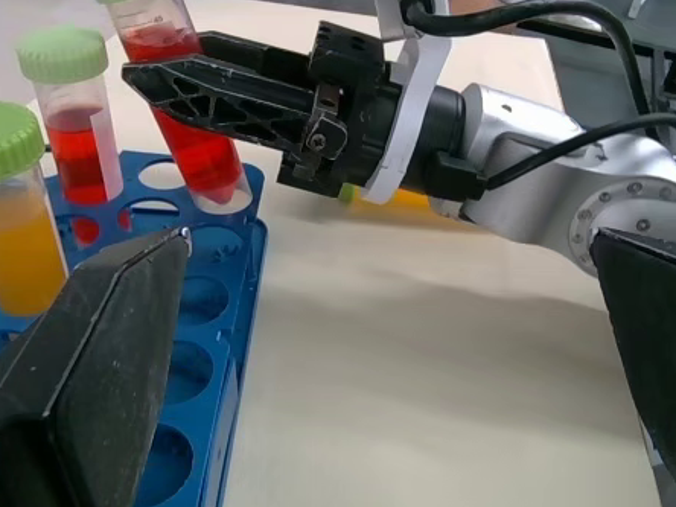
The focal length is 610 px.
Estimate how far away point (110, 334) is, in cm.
7.0
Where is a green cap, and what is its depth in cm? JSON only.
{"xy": [64, 55], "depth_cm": 23.8}
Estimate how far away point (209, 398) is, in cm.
20.1
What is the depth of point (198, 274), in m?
0.246
